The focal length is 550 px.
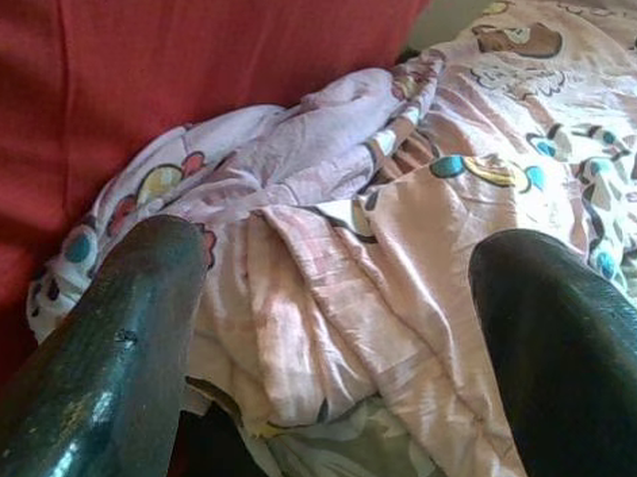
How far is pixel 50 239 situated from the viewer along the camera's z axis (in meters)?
0.49

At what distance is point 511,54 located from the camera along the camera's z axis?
95.1cm

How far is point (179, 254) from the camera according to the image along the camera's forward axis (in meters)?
0.09

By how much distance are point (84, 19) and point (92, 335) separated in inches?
14.37

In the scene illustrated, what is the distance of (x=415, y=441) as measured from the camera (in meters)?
0.44

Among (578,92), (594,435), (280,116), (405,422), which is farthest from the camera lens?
(578,92)

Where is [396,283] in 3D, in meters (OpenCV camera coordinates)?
(0.067, 0.039, 0.480)

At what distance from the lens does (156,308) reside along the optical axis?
0.239 ft

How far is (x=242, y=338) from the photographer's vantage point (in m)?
0.47

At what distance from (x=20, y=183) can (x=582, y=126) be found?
723mm

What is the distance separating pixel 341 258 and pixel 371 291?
0.131 feet

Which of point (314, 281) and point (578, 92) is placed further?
point (578, 92)

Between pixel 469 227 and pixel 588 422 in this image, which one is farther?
pixel 469 227

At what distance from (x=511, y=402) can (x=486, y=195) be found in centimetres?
44.4

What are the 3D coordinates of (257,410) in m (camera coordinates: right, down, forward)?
(-0.052, 0.145, 0.463)

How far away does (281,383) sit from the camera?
43.0 centimetres

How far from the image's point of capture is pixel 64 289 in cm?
47.6

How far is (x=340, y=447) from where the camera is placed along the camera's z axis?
1.598 ft

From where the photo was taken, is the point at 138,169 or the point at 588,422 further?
the point at 138,169

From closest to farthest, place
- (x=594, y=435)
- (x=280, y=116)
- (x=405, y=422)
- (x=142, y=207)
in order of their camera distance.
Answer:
1. (x=594, y=435)
2. (x=405, y=422)
3. (x=142, y=207)
4. (x=280, y=116)

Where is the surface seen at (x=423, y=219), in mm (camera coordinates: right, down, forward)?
(96, -17, 512)

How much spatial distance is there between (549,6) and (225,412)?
1076 mm

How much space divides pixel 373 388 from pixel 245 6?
14.40 inches
